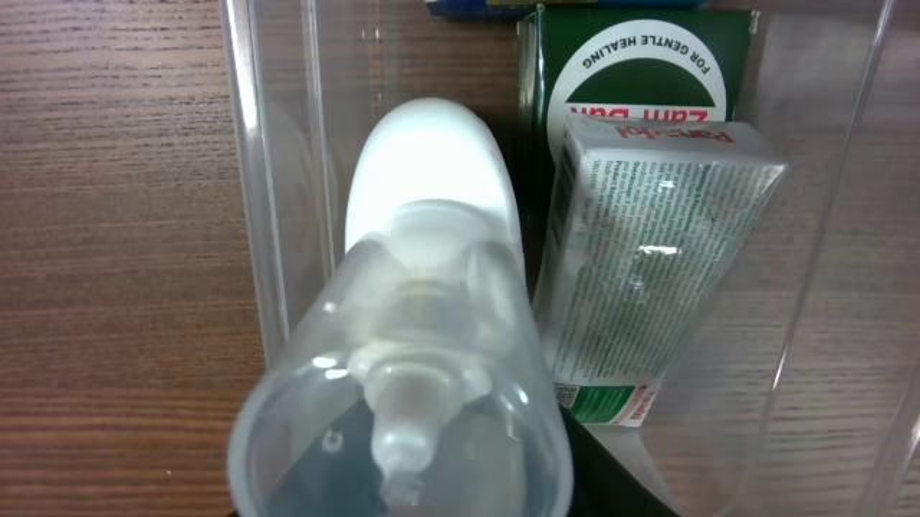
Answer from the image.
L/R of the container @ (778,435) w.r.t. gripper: right
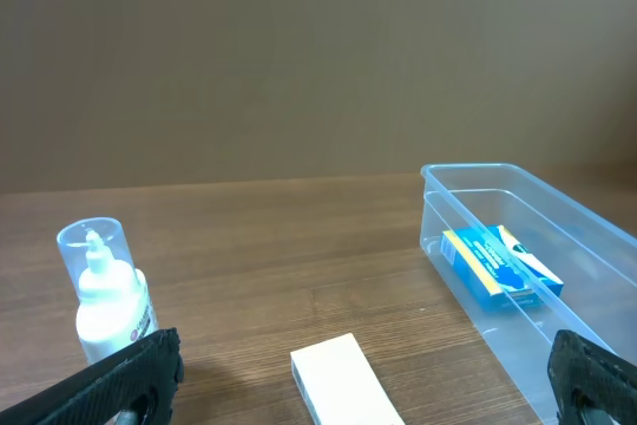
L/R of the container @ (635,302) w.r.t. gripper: right
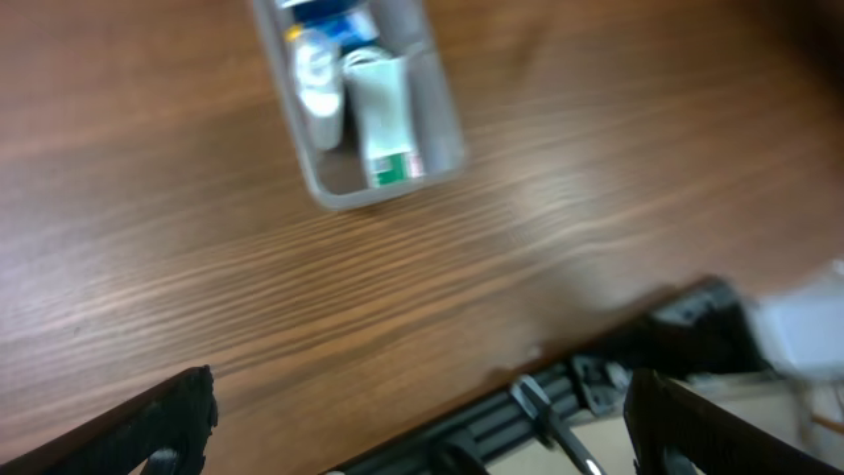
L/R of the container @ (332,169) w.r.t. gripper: left
